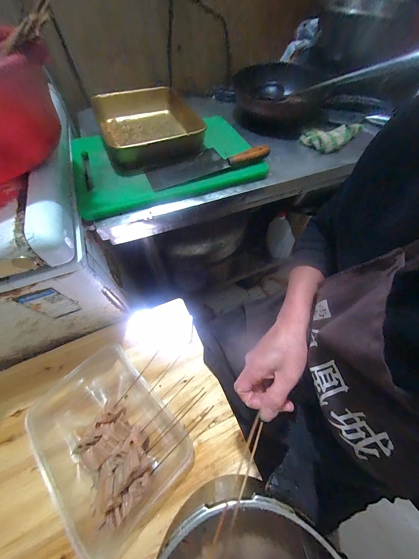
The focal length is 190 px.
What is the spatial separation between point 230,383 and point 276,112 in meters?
0.742

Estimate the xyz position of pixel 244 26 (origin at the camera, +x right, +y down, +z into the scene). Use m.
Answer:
(0.109, -0.787, 0.599)

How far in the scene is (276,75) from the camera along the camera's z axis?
0.626 meters

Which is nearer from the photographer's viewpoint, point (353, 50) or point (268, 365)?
point (268, 365)

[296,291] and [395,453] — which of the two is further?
[296,291]

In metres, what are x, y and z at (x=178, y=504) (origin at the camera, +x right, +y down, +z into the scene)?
(-0.062, 0.451, 0.385)

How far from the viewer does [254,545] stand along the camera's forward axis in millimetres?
360

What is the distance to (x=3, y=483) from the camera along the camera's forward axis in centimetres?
39.8

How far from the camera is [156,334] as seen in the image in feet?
1.802

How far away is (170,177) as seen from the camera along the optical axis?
0.446 meters

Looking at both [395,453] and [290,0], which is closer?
[395,453]

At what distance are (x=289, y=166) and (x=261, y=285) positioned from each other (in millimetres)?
787

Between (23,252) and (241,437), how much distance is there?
54.6 cm

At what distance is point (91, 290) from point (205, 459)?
1.450 feet

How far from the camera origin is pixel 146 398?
466mm

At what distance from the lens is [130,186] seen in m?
0.429

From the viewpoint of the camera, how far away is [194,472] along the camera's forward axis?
0.409 metres

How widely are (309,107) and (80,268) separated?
0.719 meters

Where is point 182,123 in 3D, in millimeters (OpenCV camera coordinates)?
(-82, -477, 589)

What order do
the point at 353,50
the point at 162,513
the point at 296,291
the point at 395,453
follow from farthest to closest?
1. the point at 353,50
2. the point at 162,513
3. the point at 296,291
4. the point at 395,453

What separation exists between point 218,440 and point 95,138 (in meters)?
0.819

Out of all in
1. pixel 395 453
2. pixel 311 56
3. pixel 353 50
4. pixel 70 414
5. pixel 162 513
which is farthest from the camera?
pixel 311 56

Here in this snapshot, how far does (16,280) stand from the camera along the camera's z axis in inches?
12.11
